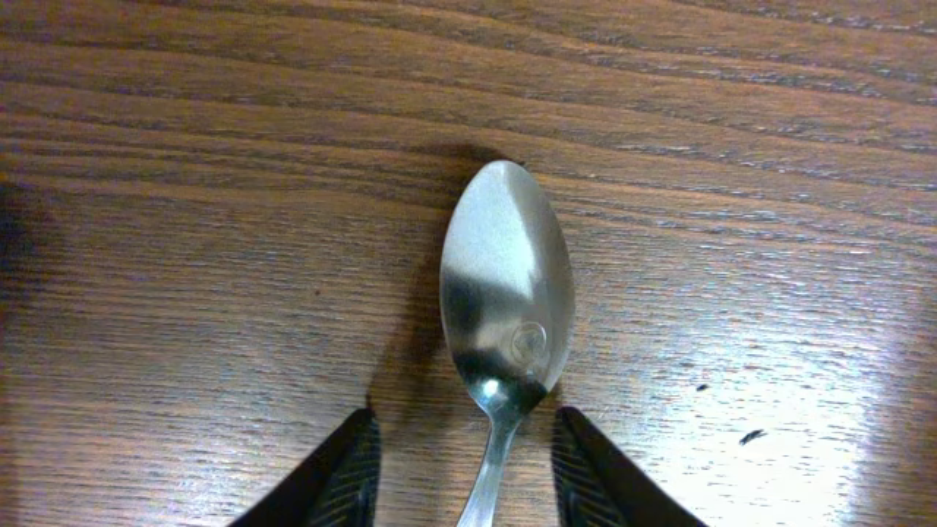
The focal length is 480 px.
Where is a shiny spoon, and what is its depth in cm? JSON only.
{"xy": [505, 275], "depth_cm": 8.2}
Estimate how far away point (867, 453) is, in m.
0.10
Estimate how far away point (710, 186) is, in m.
0.09
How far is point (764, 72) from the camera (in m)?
0.08
